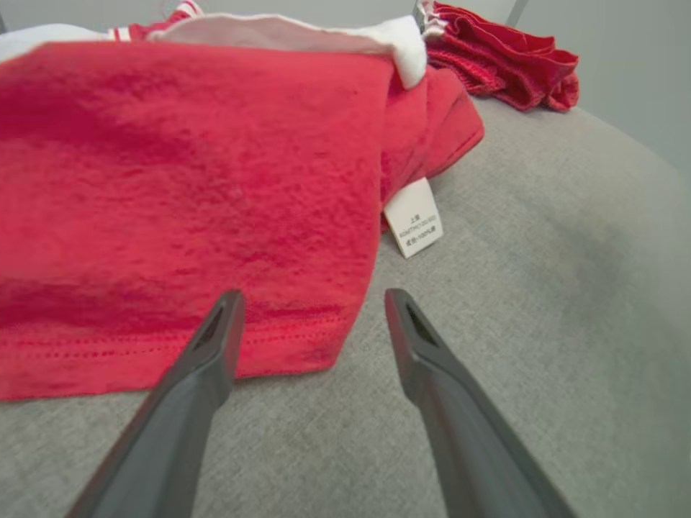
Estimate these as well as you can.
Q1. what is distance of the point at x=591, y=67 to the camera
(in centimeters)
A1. Roughly 89 centimeters.

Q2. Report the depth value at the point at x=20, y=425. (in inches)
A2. Looks like 4 inches.

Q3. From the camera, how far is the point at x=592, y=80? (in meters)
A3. Approximately 0.89 meters.

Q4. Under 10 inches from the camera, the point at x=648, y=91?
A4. Nope

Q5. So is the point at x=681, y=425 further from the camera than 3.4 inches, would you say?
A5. Yep

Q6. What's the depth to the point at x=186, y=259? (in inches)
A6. The depth is 5 inches.

